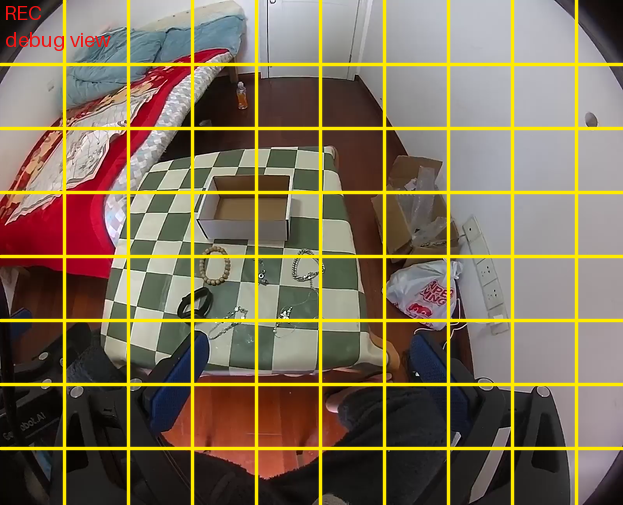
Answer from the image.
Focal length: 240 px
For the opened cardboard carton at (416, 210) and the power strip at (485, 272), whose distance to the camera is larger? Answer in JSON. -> {"value": "opened cardboard carton"}
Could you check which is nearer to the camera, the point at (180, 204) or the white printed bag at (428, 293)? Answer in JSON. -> {"value": "point at (180, 204)"}
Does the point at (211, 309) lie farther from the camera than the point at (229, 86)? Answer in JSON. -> {"value": false}
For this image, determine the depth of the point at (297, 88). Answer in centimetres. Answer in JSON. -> {"value_cm": 173.8}
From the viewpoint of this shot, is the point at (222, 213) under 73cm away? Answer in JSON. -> {"value": true}
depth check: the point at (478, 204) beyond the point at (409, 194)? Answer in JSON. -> {"value": false}
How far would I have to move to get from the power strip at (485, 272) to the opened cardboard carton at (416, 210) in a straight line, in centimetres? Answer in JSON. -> {"value_cm": 41.2}
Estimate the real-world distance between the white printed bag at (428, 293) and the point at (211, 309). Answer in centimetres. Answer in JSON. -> {"value_cm": 67.7}
